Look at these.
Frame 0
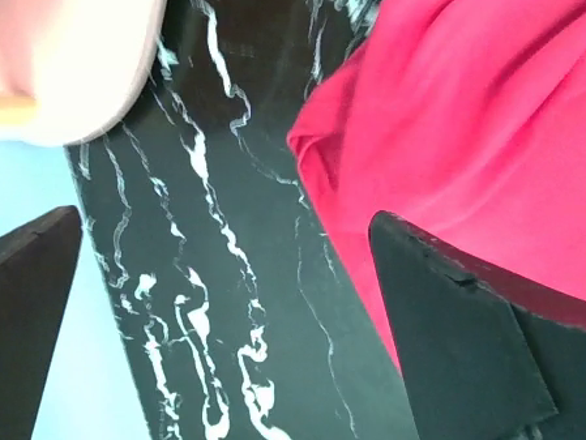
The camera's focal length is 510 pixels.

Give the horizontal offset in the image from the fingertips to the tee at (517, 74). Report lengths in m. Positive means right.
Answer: 0.138
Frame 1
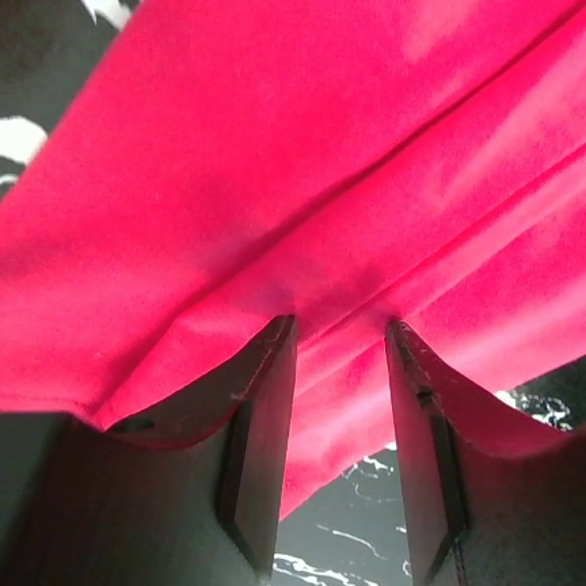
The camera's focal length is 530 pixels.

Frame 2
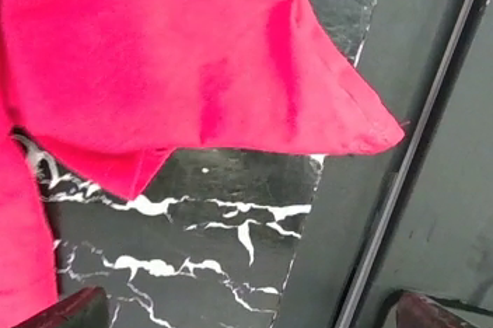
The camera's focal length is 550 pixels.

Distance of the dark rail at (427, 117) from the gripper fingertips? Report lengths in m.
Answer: 0.144
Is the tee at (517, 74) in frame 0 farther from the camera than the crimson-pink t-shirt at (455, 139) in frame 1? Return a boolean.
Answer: True
